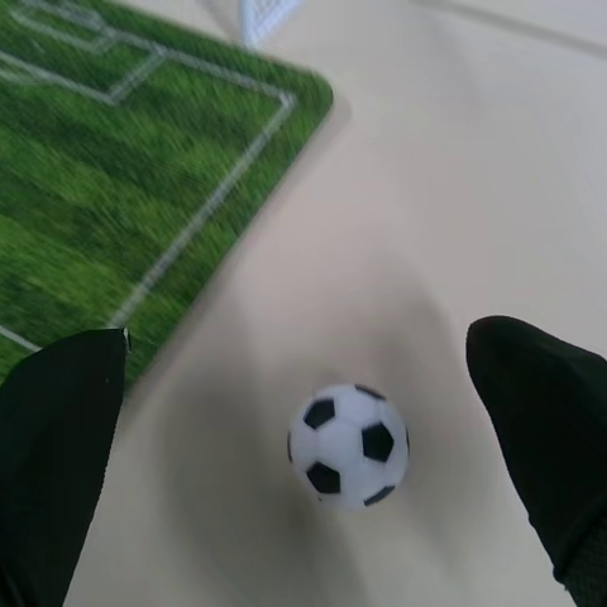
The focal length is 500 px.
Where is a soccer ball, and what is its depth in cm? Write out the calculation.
Location: (349, 445)
Edge pixels: (306, 402), (393, 489)
Apparent size = sqrt((393 - 306)^2 + (489 - 402)^2) = 123 px
Real size: about 2.4 cm
Distance from the camera = focal length * real size / apparent size = 500 * 2.4 / 123 = 9.8 cm
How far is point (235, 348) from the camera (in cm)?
11.8
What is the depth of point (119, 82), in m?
0.161
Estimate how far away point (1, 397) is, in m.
0.068
